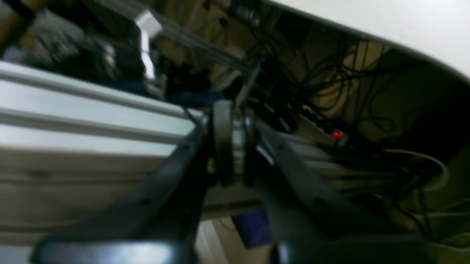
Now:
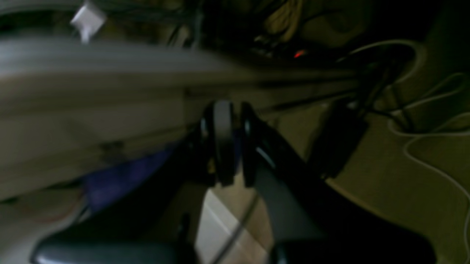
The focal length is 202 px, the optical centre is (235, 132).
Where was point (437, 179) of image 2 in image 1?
out of view
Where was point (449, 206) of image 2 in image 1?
out of view
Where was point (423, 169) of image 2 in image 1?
out of view
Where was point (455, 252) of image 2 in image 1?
out of view
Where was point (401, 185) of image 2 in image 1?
out of view
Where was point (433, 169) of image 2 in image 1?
out of view
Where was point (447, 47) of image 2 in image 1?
out of view
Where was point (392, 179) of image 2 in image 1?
out of view
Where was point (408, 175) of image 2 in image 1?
out of view
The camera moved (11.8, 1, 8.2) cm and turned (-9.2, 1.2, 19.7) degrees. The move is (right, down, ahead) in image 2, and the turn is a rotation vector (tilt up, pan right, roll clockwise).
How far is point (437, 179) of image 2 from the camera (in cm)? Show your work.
Match in image 1: out of view, so can't triangulate
Depth by eye ≈ 46.5 cm
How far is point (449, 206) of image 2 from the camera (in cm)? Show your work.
Match in image 1: out of view, so can't triangulate
Depth by eye ≈ 45.9 cm
